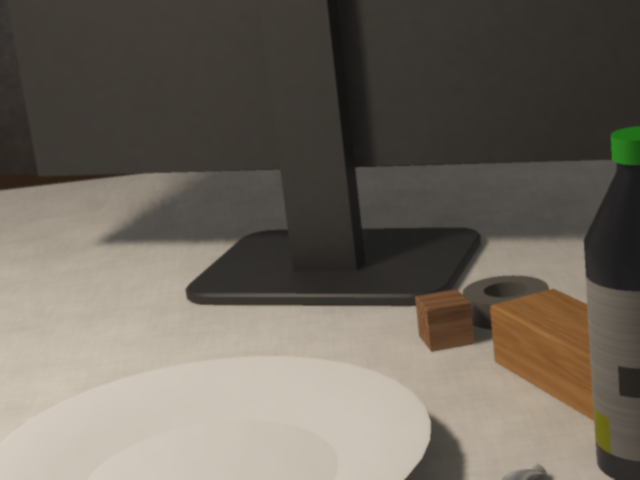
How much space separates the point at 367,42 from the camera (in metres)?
1.069

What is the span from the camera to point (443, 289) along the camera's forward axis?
1045mm

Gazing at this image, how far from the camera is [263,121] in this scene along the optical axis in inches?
44.01

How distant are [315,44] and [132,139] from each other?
0.654 ft

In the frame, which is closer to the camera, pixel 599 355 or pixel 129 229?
pixel 599 355

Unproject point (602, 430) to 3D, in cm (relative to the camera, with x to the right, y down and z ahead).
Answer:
(15.4, 10.4, 74.6)

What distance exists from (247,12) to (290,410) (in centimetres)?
37.0

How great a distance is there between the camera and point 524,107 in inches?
41.21

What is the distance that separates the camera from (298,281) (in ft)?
3.598

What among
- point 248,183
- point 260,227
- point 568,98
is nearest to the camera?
point 568,98

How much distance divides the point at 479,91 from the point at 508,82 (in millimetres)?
24

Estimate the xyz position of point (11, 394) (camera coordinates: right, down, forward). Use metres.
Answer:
(-0.217, 0.109, 0.963)

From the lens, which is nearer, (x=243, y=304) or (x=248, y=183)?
(x=243, y=304)

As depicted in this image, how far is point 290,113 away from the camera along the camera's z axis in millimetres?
1079

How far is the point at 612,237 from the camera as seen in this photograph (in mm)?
706

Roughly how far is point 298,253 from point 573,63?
26.8 centimetres

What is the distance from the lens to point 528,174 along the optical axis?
136.4cm

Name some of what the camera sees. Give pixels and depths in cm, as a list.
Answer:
- cube (444, 320): 94.5 cm
